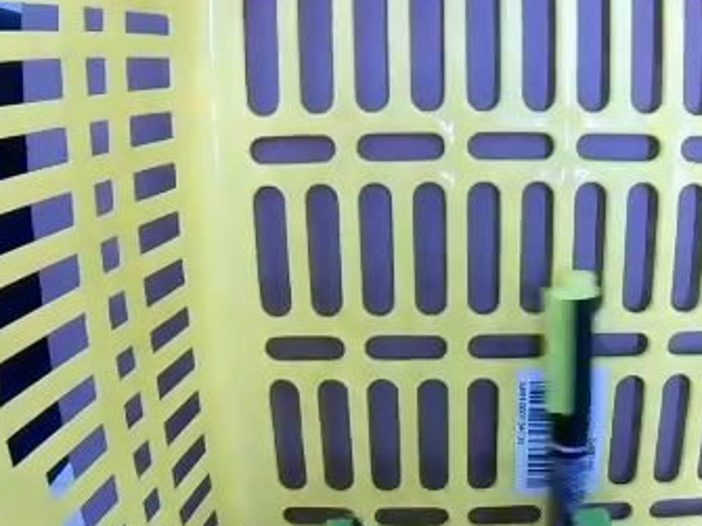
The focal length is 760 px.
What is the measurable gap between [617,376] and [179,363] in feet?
0.38

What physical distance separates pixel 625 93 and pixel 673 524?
129 mm

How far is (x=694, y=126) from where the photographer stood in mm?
178

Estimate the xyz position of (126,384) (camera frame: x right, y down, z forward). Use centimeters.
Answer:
(-4.9, 2.5, 15.8)

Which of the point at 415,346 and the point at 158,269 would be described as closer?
the point at 158,269

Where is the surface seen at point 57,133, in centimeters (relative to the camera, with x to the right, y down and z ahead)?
(-5.5, -2.5, 13.3)

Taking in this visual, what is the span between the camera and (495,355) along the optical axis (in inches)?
7.88

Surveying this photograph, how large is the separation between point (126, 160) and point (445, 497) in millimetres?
129

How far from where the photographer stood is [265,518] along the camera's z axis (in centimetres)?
21.8

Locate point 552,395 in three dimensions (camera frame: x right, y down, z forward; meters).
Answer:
(0.051, 0.034, 0.187)

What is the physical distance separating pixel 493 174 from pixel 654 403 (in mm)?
79

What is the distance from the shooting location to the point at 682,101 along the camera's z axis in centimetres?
17.7

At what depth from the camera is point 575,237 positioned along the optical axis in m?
0.19

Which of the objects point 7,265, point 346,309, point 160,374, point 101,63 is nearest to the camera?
point 7,265

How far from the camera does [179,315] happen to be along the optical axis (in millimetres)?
184

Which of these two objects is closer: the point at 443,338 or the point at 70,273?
the point at 70,273

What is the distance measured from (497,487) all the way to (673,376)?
6.0cm

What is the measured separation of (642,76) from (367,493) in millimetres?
138

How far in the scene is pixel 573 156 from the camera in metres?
0.18

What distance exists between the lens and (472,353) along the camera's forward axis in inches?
7.89

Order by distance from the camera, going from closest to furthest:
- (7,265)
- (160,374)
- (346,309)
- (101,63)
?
1. (7,265)
2. (101,63)
3. (160,374)
4. (346,309)

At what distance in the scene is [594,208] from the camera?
189mm
